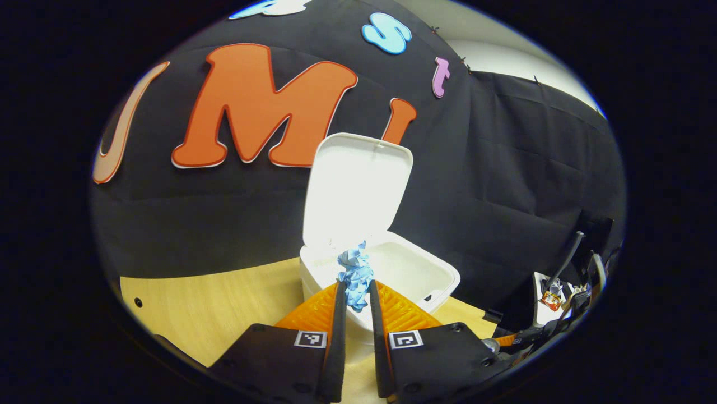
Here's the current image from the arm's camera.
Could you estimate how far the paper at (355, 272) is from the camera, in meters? Depth: 0.152 m.
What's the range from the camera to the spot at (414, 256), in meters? About 0.361 m from the camera.
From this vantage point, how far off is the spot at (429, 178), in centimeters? Looks like 92.8 cm.
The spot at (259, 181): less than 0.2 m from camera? No.
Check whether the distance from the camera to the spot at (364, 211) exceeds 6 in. Yes.
